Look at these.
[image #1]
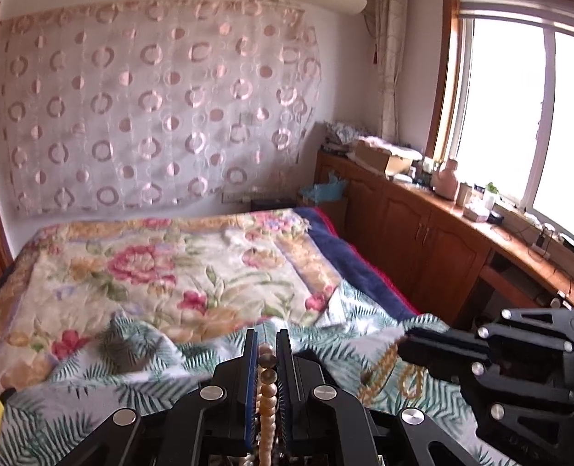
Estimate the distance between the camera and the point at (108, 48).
123.0cm.
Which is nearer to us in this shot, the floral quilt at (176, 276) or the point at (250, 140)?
The floral quilt at (176, 276).
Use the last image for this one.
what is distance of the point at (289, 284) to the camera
95.0cm.
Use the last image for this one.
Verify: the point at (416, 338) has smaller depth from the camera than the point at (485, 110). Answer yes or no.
Yes.
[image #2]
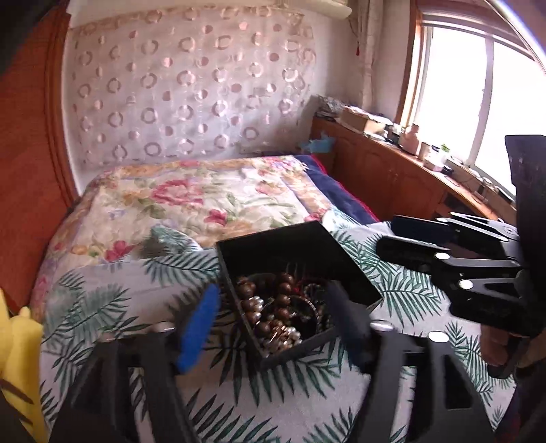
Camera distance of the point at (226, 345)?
18.3cm.
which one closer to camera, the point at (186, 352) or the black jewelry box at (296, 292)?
The point at (186, 352).
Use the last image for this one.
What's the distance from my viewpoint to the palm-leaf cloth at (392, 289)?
25.3cm.
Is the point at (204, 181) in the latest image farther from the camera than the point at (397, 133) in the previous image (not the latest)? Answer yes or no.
No.
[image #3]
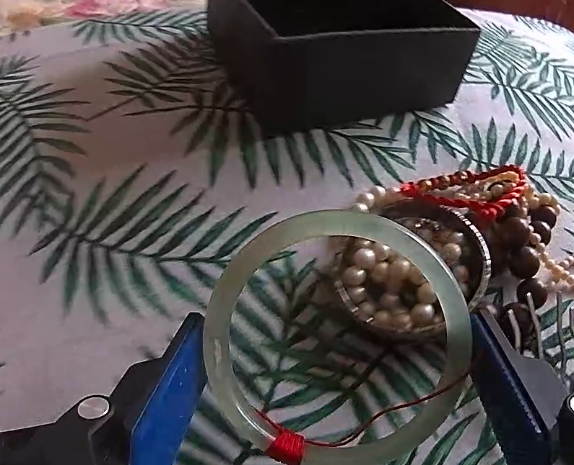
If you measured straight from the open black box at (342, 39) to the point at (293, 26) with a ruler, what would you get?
11.7cm.
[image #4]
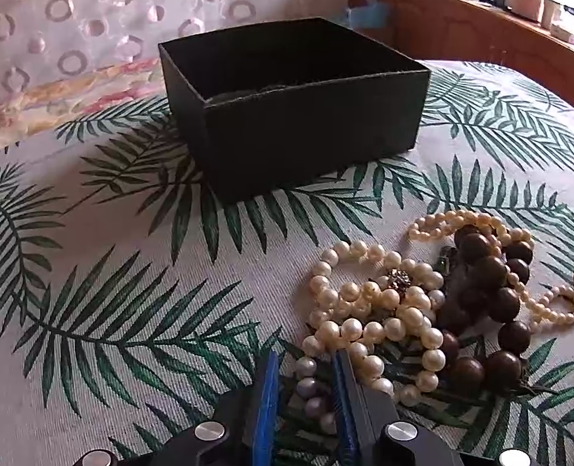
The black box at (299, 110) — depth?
16.7cm.
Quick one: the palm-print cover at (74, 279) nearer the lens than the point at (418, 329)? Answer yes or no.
No.
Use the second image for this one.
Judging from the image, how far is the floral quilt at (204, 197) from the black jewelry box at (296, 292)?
79.9cm.
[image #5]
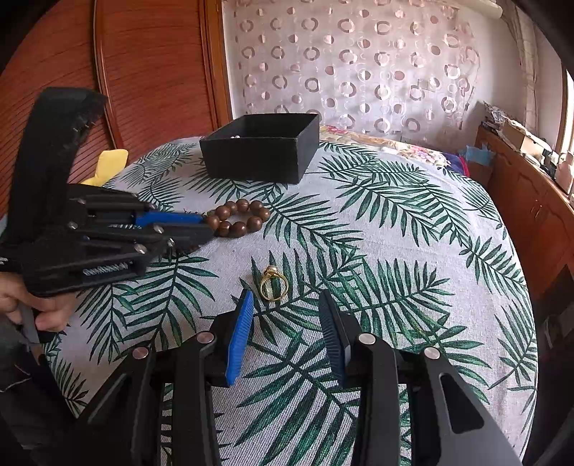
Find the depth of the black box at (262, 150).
23.0cm.
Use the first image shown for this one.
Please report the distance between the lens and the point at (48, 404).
19.2cm.
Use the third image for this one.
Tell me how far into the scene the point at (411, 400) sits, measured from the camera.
14.6cm.
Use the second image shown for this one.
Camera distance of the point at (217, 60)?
129.0cm.
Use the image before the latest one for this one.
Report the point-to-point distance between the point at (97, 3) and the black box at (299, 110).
193.0cm.
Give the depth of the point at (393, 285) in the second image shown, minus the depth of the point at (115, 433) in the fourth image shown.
15.2cm.
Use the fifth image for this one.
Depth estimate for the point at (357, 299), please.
14.1cm.
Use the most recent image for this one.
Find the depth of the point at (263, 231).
19.7cm.
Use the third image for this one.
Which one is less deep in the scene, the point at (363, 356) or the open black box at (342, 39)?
The point at (363, 356).
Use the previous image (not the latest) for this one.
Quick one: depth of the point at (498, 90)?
32.3cm.
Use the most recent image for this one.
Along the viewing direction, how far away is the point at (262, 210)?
20.0cm.
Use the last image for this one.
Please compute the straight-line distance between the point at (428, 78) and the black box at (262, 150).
200.4cm.
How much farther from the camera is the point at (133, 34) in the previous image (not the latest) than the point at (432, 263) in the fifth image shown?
147.4cm.
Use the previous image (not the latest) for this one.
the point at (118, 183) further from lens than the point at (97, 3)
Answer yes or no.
No.
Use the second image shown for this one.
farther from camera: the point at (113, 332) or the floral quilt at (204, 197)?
The floral quilt at (204, 197).
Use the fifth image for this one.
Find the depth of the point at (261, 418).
9.1cm.
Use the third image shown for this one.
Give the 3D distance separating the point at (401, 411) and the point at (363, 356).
2.5cm.
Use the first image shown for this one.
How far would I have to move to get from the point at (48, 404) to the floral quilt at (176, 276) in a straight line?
71.3cm.
